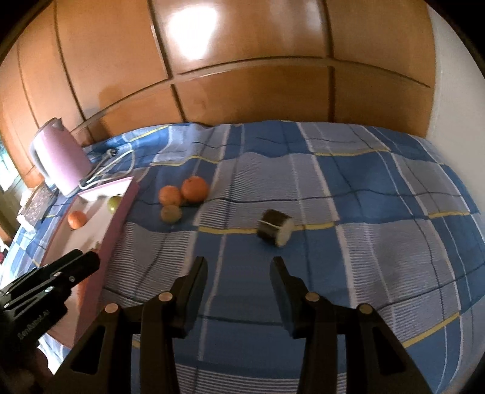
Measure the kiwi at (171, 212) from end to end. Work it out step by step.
Actual size: about 2.6 cm
Opposite edges: (171, 205), (171, 224)
Size in the image = 224 - 205 = 19 px
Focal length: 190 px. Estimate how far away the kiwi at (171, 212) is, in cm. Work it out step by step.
Depth = focal length * actual size / size in the image = 190 * 2.6 / 19 = 26.0 cm
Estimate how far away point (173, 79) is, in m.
0.369
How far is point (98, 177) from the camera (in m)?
0.419
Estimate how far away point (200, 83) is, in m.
0.378
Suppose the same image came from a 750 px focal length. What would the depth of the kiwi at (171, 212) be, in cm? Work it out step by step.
Depth = focal length * actual size / size in the image = 750 * 2.6 / 19 = 102.6 cm
